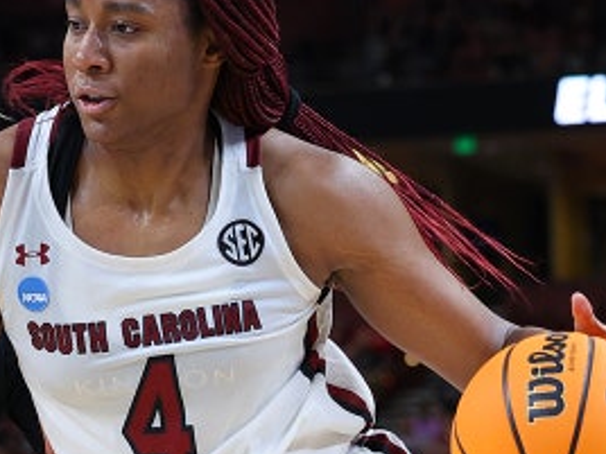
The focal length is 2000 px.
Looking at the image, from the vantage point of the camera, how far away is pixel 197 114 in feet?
10.8

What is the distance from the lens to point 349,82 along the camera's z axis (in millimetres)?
19955

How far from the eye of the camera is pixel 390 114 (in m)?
19.2

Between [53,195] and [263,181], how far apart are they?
0.35 meters

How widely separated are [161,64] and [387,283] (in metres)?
0.50

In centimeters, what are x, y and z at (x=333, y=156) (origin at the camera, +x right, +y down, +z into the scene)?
(5, -11, 322)

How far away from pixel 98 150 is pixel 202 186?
19 centimetres

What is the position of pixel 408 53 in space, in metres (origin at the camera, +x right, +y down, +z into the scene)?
(1.05, -1.75, 20.29)

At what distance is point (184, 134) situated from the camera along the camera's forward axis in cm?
328

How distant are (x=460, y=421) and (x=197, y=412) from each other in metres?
0.42

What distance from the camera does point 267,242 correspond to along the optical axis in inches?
126

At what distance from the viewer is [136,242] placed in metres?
3.23

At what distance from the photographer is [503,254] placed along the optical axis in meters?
3.51

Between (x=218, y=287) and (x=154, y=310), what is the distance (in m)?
0.11

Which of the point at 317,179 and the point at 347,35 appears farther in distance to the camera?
the point at 347,35

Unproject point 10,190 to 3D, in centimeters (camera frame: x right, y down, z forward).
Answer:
(-48, -6, 326)

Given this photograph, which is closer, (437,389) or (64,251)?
(64,251)

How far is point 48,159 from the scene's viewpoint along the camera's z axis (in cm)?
330

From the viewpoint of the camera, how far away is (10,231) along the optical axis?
3.26 meters

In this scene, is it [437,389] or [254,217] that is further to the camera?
[437,389]

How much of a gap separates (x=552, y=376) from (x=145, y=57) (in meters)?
0.80
